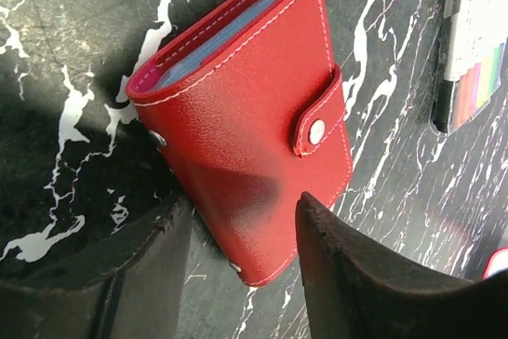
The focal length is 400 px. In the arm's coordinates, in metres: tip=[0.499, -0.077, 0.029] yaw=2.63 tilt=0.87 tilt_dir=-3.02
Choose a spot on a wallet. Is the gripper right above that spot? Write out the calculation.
Wallet: pixel (235, 96)
Where the gripper would land: (240, 196)
Offset right in the image ~ -0.010 m
Offset up in the image ~ 0.042 m
Image right, in the arm's axes = (cos(yaw), sin(yaw)) = (cos(2.63), sin(2.63)) = (-0.872, 0.490)
Image up, in the arm's axes = (-sin(yaw), cos(yaw)) = (-0.490, -0.872)
Move = offset right * image right + offset up * image up = -0.010 * (-0.872, 0.490) + 0.042 * (-0.490, -0.872) = (-0.012, -0.042) m
Target = tip + move = (0.499, -0.077) + (-0.012, -0.042) = (0.487, -0.119) m
Distance to move = sqrt((-0.012)**2 + (-0.042)**2) = 0.044 m
Lined up (within 0.02 m)? 0.044 >= 0.02, so no
